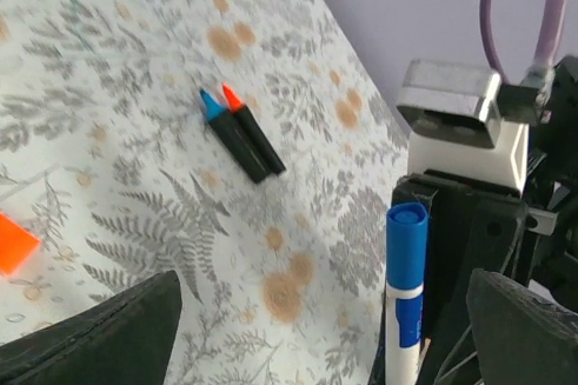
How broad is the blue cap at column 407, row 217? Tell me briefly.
Just about 15 mm.
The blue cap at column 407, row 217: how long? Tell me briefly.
close to 33 mm
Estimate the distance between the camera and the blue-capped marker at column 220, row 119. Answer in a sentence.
The camera is 454 mm from the blue-capped marker at column 220, row 119.
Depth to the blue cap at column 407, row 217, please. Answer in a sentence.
I'd say 190 mm.
